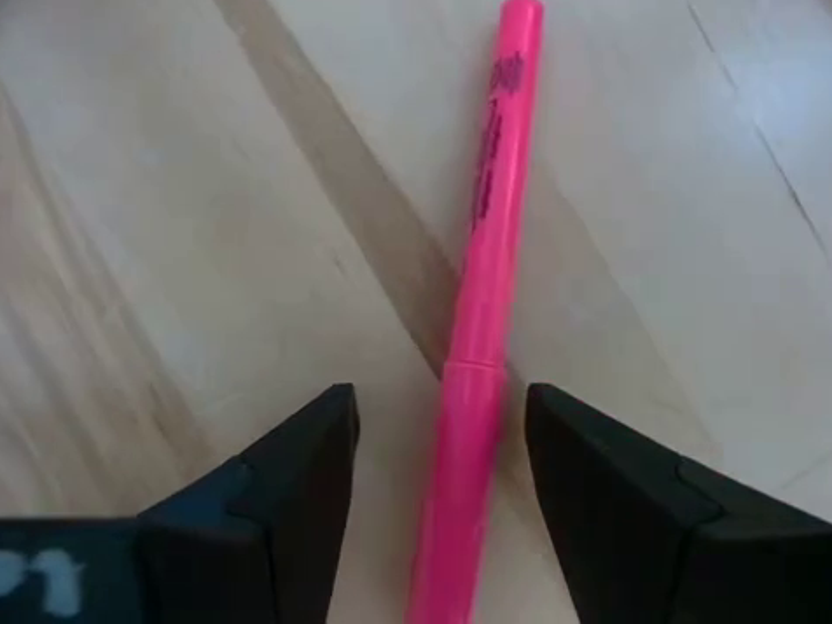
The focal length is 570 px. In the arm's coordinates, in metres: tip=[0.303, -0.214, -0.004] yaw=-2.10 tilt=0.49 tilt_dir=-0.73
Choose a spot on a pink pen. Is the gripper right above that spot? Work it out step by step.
Pink pen: at (455, 504)
Spot straight below the gripper: (444, 414)
Offset right in the picture ≈ 0.000 m
Offset up in the picture ≈ -0.015 m
Picture right, in the arm's axes = (cos(yaw), sin(yaw)) = (cos(-2.10), sin(-2.10)) = (-0.505, -0.863)
Picture up, in the arm's axes = (-sin(yaw), cos(yaw)) = (0.863, -0.505)
Move = offset right × picture right + offset up × picture up = 0.000 × (-0.505, -0.863) + (-0.015) × (0.863, -0.505) = (-0.013, 0.008) m
Target = tip + move = (0.303, -0.214) + (-0.013, 0.008) = (0.290, -0.206) m
Distance to move = √((-0.013)² + 0.008²) = 0.015 m
Lined up (within 0.02 m)? 0.015 < 0.02, so yes
